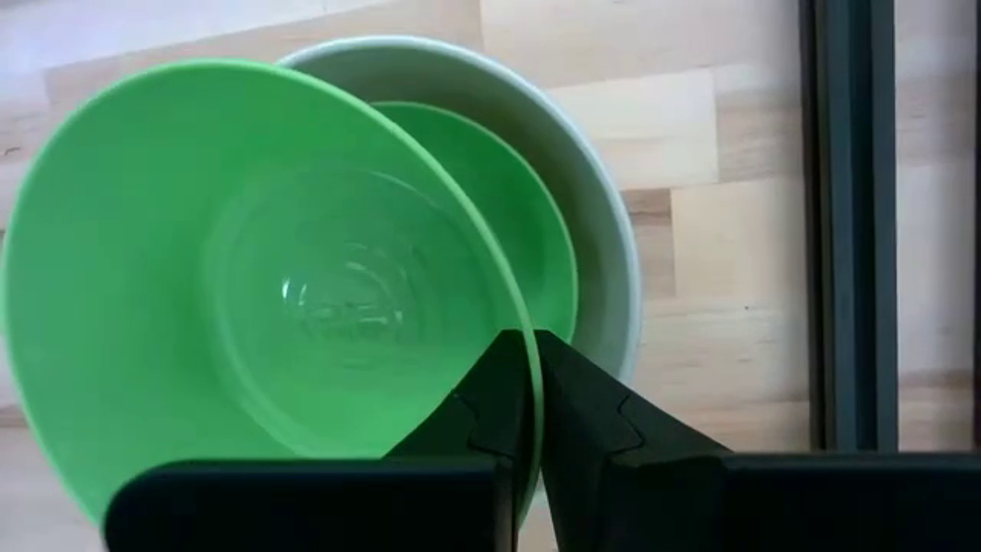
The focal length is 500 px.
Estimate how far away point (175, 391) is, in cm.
12.9
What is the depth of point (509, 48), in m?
0.202
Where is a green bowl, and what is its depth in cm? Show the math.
Position in the image: (514, 200)
Edges: (430, 106), (577, 305)
Span in the image = √((577 - 430)² + (305 - 106)²) = 247 px
Actual span ≈ 7.4 cm
Distance from the camera = focal length · actual span / span in the image = 500 · 7.4 / 247 = 15.0 cm
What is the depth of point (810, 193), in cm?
18.6
